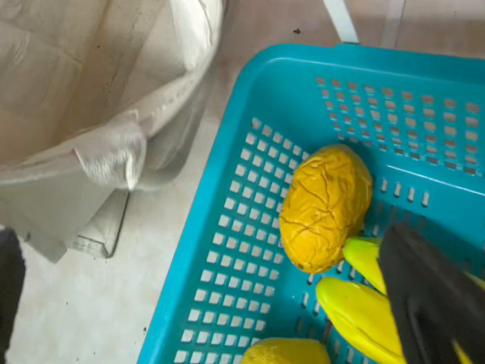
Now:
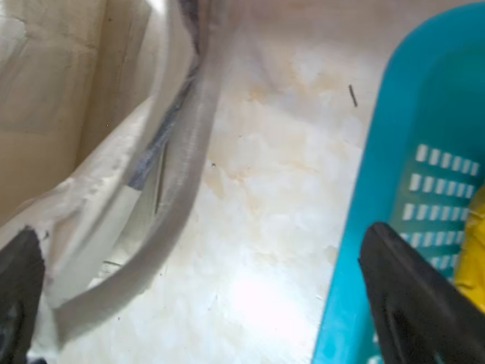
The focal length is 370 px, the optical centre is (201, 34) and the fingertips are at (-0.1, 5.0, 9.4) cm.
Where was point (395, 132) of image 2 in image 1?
[238, 107]
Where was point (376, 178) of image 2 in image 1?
[227, 133]
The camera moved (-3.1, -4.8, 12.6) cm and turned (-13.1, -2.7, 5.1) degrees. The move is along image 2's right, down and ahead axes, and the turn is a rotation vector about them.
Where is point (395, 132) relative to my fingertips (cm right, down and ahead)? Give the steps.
Match in image 1: (238, 107)
Lens distortion: small
Corrected for the turn = (238, 107) rotated by (13.1, 2.7, -5.1) degrees = (257, 17)
Parallax in x = 257 - 395 = -138 px
Pixels from centre = 257 - 201 = 56 px
Depth = (focal length * move right - pixels from centre * move ahead) / parallax = (370 * (-3.1) - 56 * 12.6) / (-138) = (-1147 - 705.6) / (-138) = -1852.6 / (-138) = 13.4 cm
Right of the camera ≈ 7.0 cm
Down from the camera ≈ 3.4 cm
Offset = (right, down, depth) - fingertips = (7.0, 3.4, 13.4) - (-0.1, 5.0, 9.4) = (7.1, -1.6, 4.0) cm
Between the fingers? no
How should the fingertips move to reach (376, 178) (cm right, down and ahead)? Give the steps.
Match in image 1: (227, 133)
Lens distortion: small
Corrected for the turn = (227, 133) rotated by (13.1, 2.7, -5.1) degrees = (248, 43)
Parallax in y = 43 - 178 = -135 px
Pixels from centre = 43 - 34 = 9 px
Depth = (focal length * move down - pixels from centre * move ahead) / parallax = (370 * (-4.8) - 9 * 12.6) / (-135) = (-1776 - 113.4) / (-135) = -1889.4 / (-135) = 14.0 cm
Right of the camera ≈ 6.7 cm
Down from the camera ≈ 5.1 cm
Offset = (right, down, depth) - fingertips = (6.7, 5.1, 14.0) - (-0.1, 5.0, 9.4) = (6.8, 0.1, 4.6) cm
Between the fingers? no
